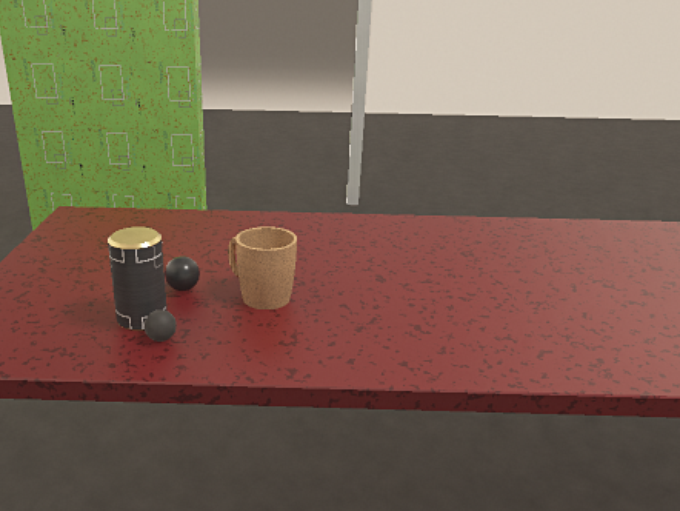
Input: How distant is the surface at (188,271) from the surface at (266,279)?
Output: 123 mm.
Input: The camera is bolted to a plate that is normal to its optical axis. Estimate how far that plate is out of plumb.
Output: 24°.
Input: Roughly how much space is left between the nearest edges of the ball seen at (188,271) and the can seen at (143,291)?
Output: 42 mm.
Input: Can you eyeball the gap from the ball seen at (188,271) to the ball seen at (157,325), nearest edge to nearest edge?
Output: 95 mm.
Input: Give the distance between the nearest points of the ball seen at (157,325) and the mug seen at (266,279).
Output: 115 mm.
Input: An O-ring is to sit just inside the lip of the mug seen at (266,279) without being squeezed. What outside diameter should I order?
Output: 76 mm.
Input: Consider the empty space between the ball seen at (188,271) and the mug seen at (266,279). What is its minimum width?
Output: 45 mm.
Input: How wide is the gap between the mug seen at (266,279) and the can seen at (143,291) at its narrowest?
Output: 102 mm.
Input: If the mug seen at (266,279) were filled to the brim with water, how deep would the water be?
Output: 88 mm.
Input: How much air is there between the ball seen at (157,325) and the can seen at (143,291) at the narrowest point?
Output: 6 mm.
